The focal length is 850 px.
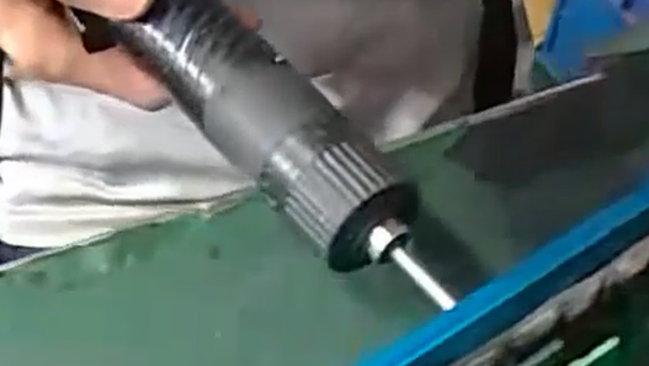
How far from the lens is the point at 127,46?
0.912ft

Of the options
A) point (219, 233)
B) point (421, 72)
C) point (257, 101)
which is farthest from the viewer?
point (421, 72)

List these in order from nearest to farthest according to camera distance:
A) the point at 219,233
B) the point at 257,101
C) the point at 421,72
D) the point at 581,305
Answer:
1. the point at 581,305
2. the point at 257,101
3. the point at 219,233
4. the point at 421,72

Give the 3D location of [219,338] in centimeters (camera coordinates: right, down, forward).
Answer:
(-3.0, 4.5, 24.5)

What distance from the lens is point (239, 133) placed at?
24.5 cm

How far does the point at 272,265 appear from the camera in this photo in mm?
257

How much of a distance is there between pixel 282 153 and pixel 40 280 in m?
0.093

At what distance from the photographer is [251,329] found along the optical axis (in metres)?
0.245

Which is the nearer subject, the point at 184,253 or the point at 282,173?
the point at 282,173

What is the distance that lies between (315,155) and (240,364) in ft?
0.203

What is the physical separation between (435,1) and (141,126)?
16.0cm

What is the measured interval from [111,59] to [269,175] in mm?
97

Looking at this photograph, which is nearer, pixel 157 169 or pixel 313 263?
pixel 313 263

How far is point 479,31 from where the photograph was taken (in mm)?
421

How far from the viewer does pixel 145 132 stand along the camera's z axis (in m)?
0.430

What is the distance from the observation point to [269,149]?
23.8 centimetres

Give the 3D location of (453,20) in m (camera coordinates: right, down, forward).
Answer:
(0.062, -0.079, 0.422)

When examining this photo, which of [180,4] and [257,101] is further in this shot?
[180,4]

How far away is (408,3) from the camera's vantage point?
1.405 ft

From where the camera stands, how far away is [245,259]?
10.26 inches

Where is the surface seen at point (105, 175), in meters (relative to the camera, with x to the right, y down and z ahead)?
(-0.115, -0.004, 0.439)

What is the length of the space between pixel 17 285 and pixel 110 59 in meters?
0.087

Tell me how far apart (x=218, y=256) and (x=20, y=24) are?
11.1 centimetres
